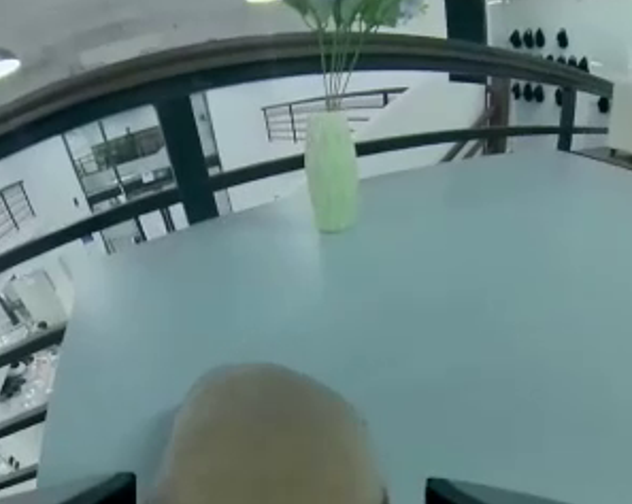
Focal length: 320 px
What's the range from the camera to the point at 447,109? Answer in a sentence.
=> The point at 447,109 sits about 280 cm away.
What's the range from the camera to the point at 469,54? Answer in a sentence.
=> The point at 469,54 sits about 77 cm away.
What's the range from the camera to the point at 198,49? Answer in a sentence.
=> The point at 198,49 sits about 54 cm away.
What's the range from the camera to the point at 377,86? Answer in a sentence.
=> The point at 377,86 sits about 479 cm away.
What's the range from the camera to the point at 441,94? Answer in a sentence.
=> The point at 441,94 sits about 288 cm away.
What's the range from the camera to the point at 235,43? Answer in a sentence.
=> The point at 235,43 sits about 57 cm away.
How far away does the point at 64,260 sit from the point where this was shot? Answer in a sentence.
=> The point at 64,260 sits about 600 cm away.
